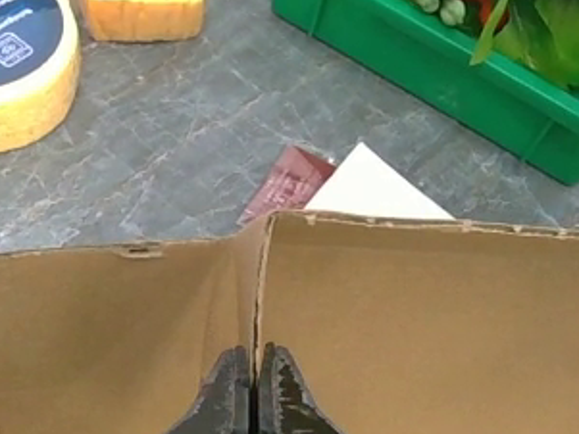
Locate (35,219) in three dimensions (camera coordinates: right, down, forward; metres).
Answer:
(-0.127, 0.002, 0.373)

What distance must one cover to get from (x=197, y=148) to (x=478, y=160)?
6.57 inches

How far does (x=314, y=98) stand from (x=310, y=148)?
39 mm

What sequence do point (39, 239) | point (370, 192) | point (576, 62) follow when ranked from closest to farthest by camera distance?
1. point (39, 239)
2. point (370, 192)
3. point (576, 62)

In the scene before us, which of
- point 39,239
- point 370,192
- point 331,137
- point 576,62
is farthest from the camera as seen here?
point 576,62

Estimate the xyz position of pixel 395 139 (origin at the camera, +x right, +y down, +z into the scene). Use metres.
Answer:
(0.062, -0.045, 0.452)

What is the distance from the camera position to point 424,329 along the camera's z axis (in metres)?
0.209

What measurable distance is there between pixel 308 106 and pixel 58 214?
6.32 inches

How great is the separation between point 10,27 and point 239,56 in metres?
0.135

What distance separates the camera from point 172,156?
0.411 metres

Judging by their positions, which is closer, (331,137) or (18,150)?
(18,150)

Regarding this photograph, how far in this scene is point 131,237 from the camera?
0.378m

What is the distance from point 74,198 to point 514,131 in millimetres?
251

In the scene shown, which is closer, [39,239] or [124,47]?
[39,239]

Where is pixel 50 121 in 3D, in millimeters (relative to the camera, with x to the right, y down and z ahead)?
(-126, -50, 399)

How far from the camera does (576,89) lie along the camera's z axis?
1.624 feet

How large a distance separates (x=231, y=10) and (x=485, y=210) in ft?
0.657

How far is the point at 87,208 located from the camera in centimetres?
38.2

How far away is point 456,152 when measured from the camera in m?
0.455

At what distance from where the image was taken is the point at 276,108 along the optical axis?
44.5 cm

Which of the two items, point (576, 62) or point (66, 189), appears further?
point (576, 62)

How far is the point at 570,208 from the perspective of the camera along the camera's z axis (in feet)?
1.475

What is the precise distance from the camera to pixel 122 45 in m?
0.448
